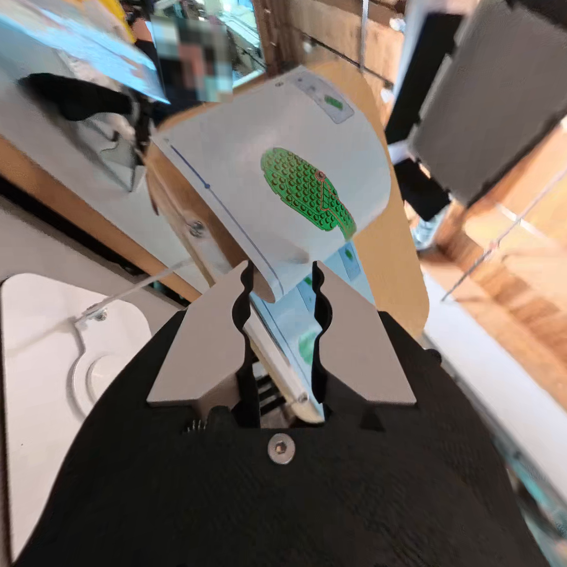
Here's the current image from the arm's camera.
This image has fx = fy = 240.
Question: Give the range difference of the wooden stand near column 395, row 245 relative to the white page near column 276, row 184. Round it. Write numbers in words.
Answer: Thirteen centimetres

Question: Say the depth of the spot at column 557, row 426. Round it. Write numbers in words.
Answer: Two hundred seventy-one centimetres

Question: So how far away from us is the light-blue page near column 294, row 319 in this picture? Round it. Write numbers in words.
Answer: Twenty-three centimetres

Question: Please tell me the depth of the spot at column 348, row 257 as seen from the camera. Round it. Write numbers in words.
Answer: Twenty-five centimetres

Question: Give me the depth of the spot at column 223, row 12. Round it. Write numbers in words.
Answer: Four hundred fifty-seven centimetres

